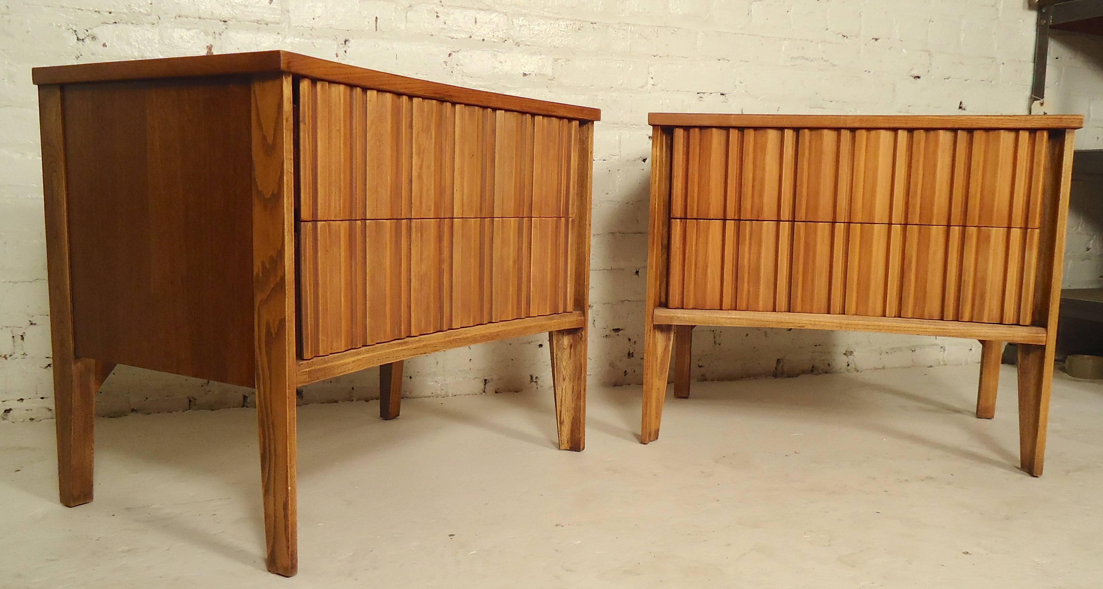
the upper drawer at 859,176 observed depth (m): 1.7
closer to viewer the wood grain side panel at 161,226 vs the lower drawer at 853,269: wood grain side panel
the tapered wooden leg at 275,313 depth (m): 1.3
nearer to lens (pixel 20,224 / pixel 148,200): pixel 148,200
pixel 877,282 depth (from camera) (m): 1.7
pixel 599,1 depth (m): 2.1
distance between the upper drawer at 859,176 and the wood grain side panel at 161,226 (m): 1.0
